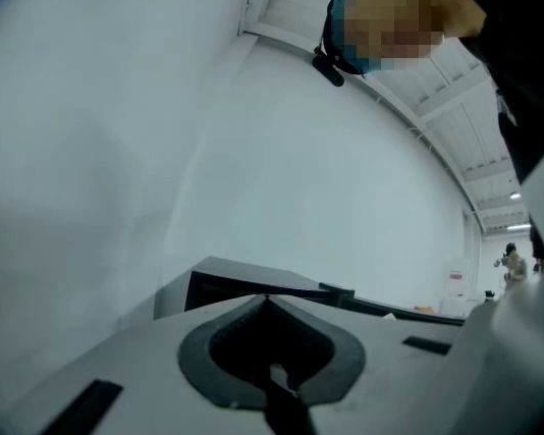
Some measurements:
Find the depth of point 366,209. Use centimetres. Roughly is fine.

90 centimetres

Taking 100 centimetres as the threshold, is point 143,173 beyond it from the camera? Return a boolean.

false

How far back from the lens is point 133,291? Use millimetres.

410 millimetres

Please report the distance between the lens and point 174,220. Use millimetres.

537 millimetres

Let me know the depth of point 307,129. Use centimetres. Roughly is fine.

84 centimetres

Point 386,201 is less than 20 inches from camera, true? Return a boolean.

false

